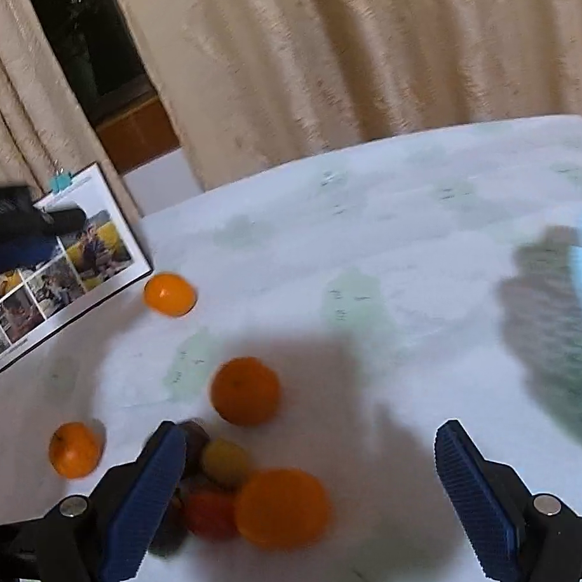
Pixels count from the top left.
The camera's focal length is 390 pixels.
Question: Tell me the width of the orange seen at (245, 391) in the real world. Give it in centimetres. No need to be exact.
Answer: 4 cm.

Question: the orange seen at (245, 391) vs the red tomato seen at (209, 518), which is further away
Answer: The orange.

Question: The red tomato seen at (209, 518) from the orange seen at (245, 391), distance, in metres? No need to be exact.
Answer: 0.07 m.

